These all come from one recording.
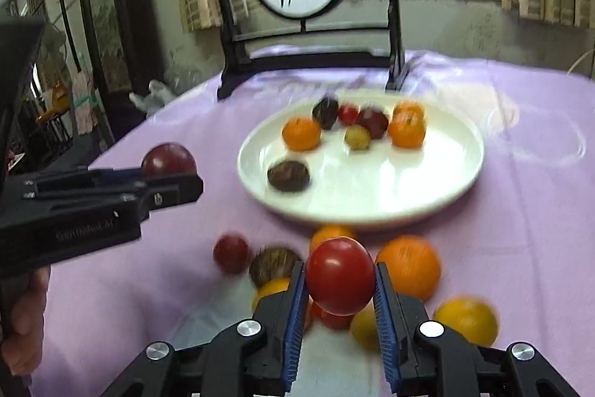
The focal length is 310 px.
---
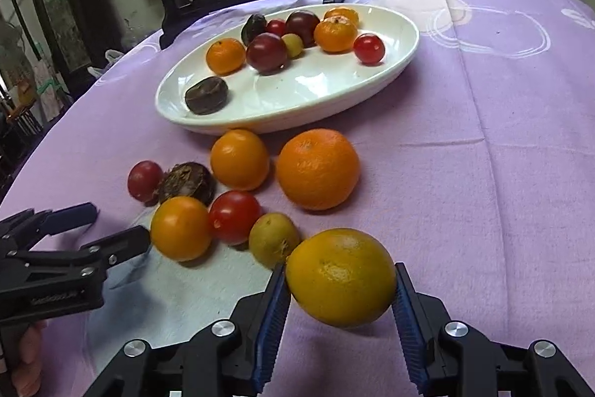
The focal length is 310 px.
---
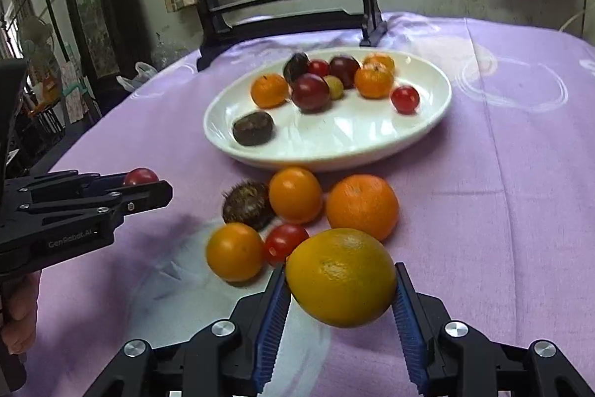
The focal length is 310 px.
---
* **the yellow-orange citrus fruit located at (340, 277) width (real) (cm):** 4
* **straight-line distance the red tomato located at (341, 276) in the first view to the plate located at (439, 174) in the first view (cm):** 22
